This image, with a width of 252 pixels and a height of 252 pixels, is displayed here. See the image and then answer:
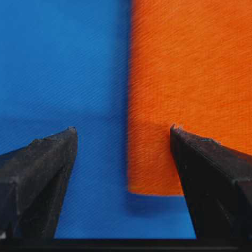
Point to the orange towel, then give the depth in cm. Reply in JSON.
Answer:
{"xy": [162, 158], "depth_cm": 17.7}

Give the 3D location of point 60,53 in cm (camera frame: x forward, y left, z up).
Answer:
(17.7, 3.5, 3.8)

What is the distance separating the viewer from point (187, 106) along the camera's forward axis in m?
0.17

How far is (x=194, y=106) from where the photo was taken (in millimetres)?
171

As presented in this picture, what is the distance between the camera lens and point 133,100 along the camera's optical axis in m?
0.17

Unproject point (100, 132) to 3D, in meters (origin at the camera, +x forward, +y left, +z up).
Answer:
(0.178, 0.013, -0.004)

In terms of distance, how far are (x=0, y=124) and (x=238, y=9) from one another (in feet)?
0.46

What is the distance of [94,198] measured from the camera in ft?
0.57

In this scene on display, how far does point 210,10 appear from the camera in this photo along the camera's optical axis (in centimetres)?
17.8

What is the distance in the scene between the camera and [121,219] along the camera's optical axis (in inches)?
6.92

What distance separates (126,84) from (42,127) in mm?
50

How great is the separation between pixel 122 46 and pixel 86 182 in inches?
2.94

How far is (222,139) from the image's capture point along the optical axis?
0.18 m

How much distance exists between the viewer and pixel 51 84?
176 mm

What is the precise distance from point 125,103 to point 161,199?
5.4 centimetres
